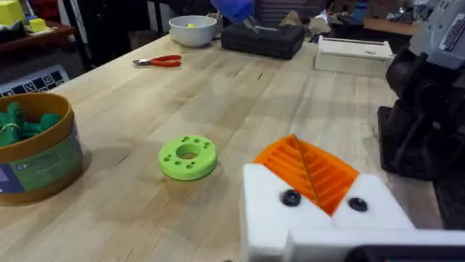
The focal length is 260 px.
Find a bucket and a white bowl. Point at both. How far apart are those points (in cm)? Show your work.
Bucket: pixel (36, 145), depth ≈ 30.9 cm
White bowl: pixel (193, 29), depth ≈ 78.3 cm
Gap across the image ≈ 34.3 cm
Depth gap = 78.3 − 30.9 = 47.4 cm
Straight-line distance = √(gap across the image² + depth gap²) = √(34.3² + 47.4²) = 58.5 cm
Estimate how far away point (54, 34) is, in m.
1.323
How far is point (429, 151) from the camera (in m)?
0.424
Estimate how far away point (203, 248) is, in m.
0.303
